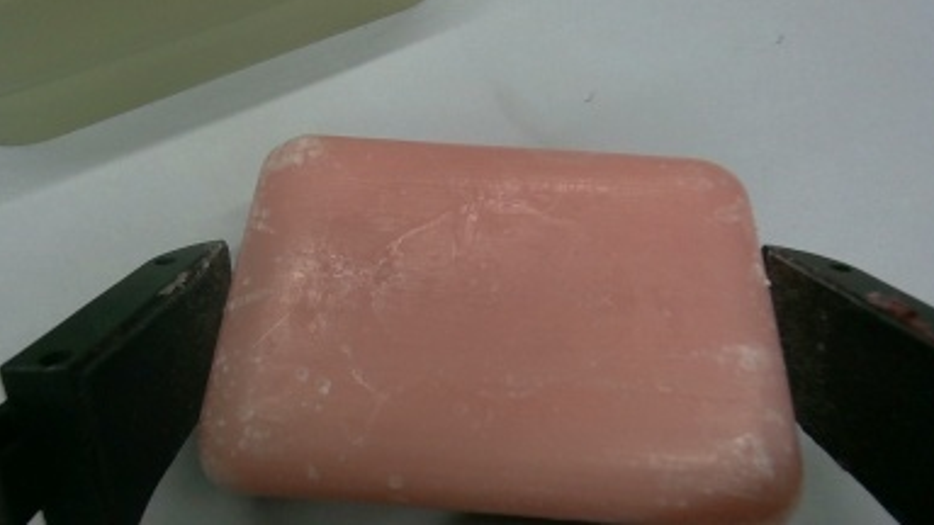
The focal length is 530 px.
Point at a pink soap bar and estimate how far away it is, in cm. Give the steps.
Location: (497, 348)
Endpoints: (228, 314), (779, 348)
Size in pixels = √((779 - 228)² + (348 - 314)²) = 552 px
Physical size ≈ 6.7 cm
Distance = focal length × physical size / size in pixels = 530 × 6.7 / 552 = 6.4 cm
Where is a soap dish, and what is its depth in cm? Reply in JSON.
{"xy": [76, 27], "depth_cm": 9.9}
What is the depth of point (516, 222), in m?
0.077
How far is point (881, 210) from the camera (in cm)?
10.9
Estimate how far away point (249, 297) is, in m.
0.066
